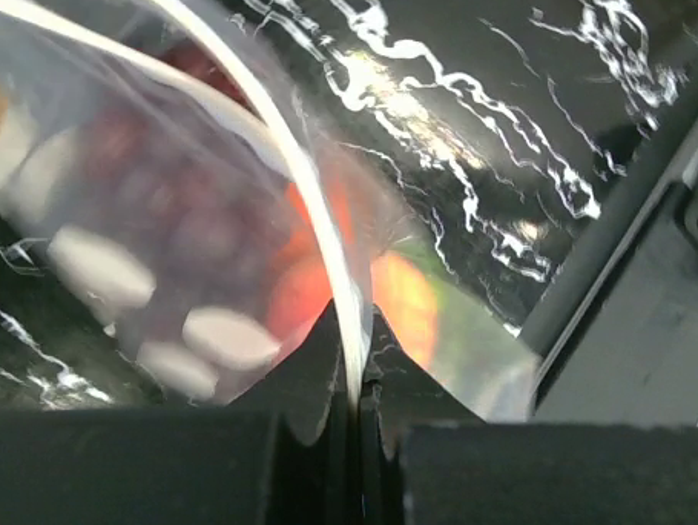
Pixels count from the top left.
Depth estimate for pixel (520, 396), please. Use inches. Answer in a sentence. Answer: It's roughly 15.2 inches from the lens.
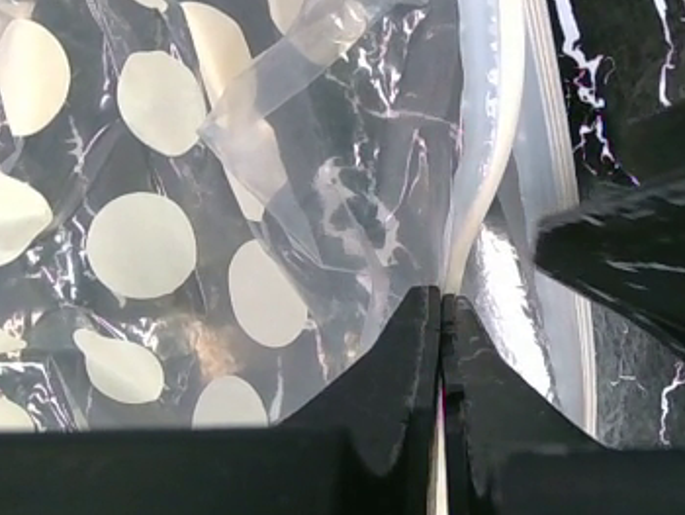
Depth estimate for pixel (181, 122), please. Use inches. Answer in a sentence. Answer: It's roughly 10.2 inches from the lens.
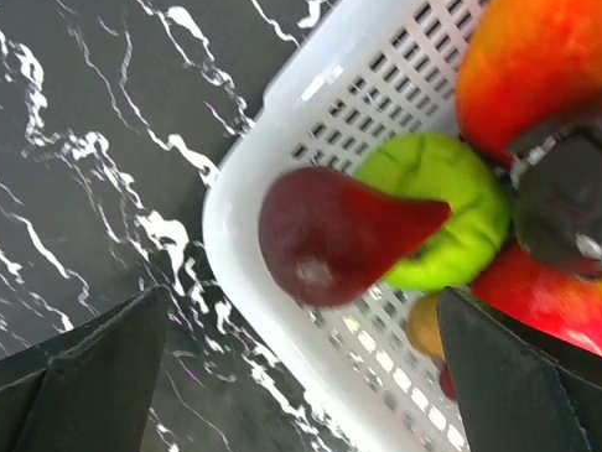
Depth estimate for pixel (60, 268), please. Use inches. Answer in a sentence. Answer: It's roughly 14.0 inches from the lens.
